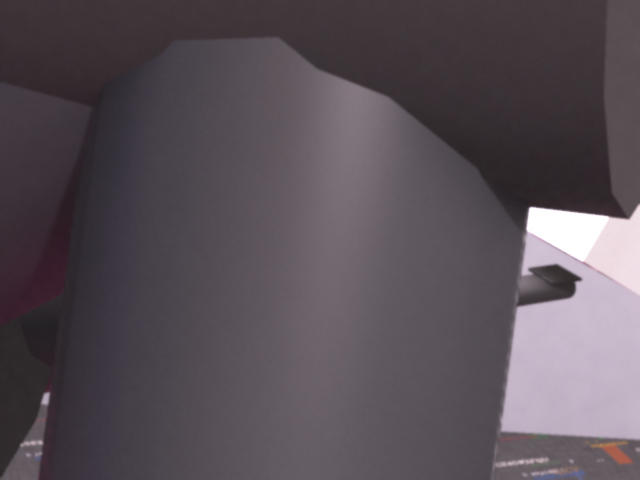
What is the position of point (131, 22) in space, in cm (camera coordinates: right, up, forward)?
(-2.8, 3.2, 22.4)

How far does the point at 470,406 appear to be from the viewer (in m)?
0.23

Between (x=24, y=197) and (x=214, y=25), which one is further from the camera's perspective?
(x=24, y=197)

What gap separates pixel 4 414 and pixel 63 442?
0.331 ft

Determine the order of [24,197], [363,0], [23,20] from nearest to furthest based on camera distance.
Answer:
[363,0], [23,20], [24,197]

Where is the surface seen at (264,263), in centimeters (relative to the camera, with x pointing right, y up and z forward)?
(-0.8, -0.3, 21.6)

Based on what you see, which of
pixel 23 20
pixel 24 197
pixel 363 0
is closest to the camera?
pixel 363 0

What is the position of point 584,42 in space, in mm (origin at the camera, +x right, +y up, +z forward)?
(35, 26, 201)

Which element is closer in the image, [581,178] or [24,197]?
[581,178]

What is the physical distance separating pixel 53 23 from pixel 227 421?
2.56 inches

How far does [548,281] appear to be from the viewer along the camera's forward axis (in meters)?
0.53

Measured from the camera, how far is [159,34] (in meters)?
0.22

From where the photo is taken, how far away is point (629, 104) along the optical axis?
0.23 meters

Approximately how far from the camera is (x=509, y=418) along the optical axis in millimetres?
3362

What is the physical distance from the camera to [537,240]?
324.0 centimetres

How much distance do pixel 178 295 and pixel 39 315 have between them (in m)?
0.12

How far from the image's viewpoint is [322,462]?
8.54 inches

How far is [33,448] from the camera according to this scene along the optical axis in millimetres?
3229

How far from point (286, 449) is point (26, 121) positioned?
0.07 meters

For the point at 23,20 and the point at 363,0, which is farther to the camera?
the point at 23,20

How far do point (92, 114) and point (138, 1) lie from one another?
2.7 cm

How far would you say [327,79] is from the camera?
217 millimetres

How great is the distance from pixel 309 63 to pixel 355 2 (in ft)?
0.04
